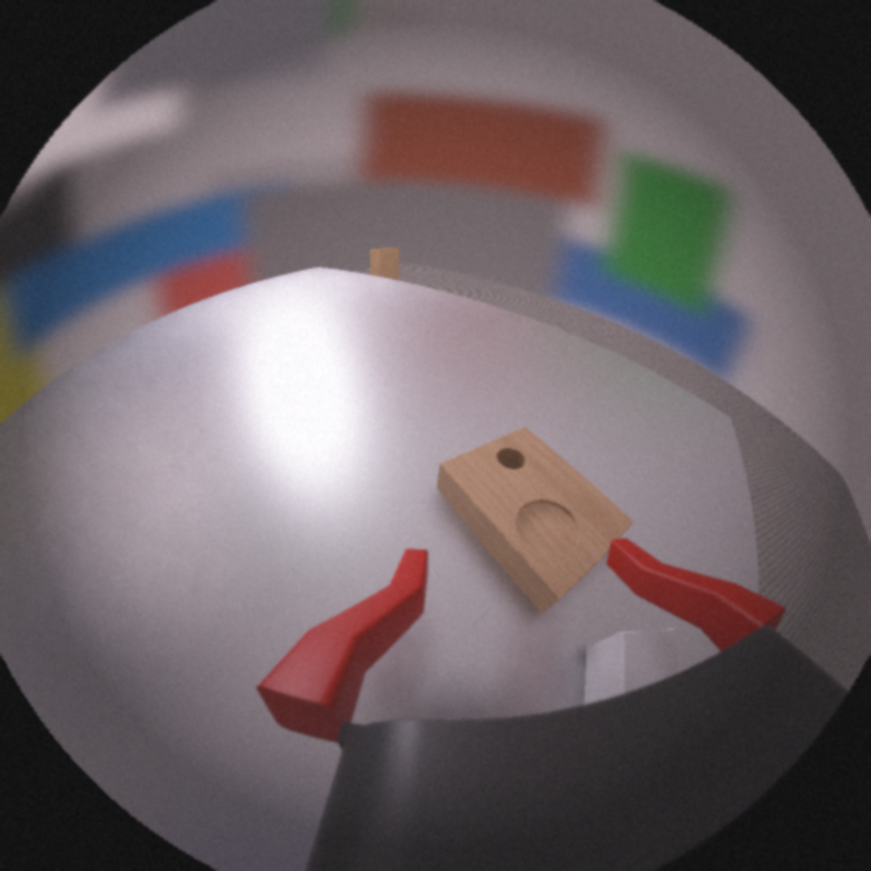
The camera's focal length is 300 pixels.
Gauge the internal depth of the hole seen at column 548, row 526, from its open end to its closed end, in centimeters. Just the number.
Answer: 0.3
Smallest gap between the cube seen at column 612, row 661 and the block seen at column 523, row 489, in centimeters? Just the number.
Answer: 3.4
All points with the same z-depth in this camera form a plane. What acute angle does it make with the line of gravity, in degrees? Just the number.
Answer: 41
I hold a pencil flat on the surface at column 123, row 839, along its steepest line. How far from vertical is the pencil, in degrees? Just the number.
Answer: 90
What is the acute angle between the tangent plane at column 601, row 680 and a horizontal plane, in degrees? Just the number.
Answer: 90
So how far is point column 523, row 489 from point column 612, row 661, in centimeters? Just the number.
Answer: 11.3
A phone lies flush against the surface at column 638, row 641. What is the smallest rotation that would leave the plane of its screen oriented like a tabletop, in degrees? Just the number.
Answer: 1
